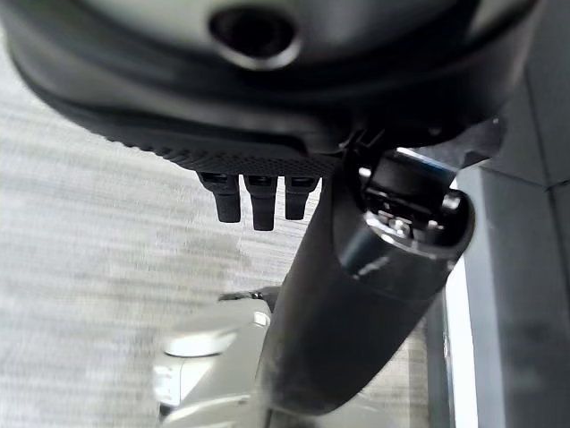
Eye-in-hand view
The depth of the spot at pixel [461, 353] is 51.8 centimetres.
The spot at pixel [185, 231] lies at roughly 62.6 centimetres from the camera.
Comparing the spot at pixel [376, 168] and the spot at pixel [54, 167], the smaller distance from the camera belongs to the spot at pixel [376, 168].
Relative to the camera, the spot at pixel [45, 249] sits at a depth of 56.7 centimetres.
